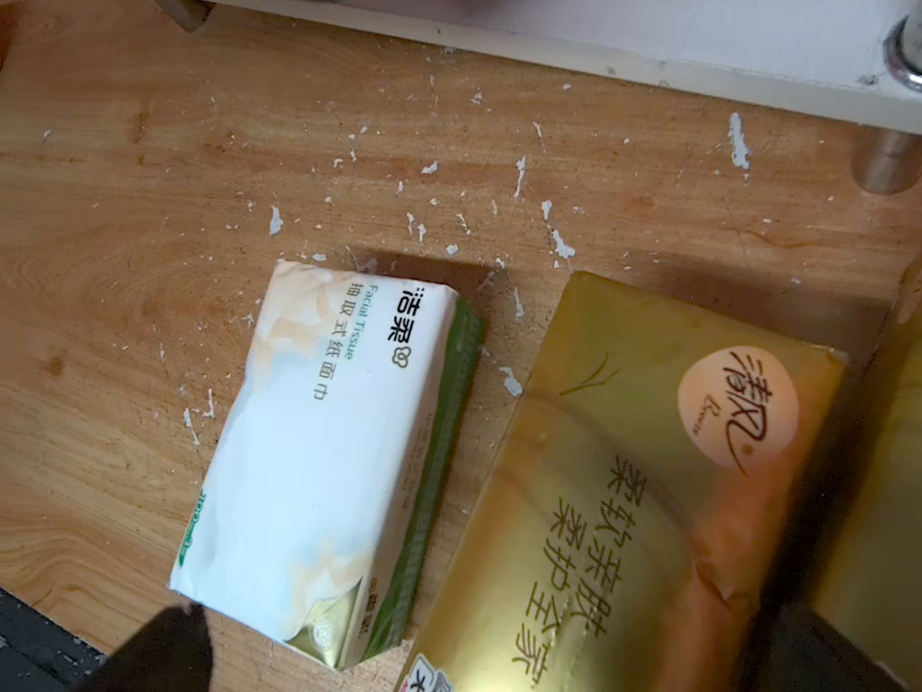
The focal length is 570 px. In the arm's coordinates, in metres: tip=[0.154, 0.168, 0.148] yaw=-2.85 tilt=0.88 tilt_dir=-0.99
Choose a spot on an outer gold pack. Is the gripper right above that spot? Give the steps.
Outer gold pack: at (563, 686)
Spot straight below the gripper: (577, 612)
Offset right in the image ≈ -0.005 m
Offset up in the image ≈ -0.016 m
Image right, in the arm's axes = (cos(yaw), sin(yaw)) = (cos(-2.85), sin(-2.85)) = (-0.958, -0.287)
Image up, in the arm's axes = (-sin(yaw), cos(yaw)) = (0.287, -0.958)
Move = offset right × image right + offset up × image up = -0.005 × (-0.958, -0.287) + (-0.016) × (0.287, -0.958) = (0.000, 0.017) m
Goal = tip + move = (0.154, 0.168) + (0.000, 0.017) = (0.154, 0.185) m
Distance to move = √(0.000² + 0.017²) = 0.017 m
Lined up (within 0.02 m)? 0.017 < 0.02, so yes
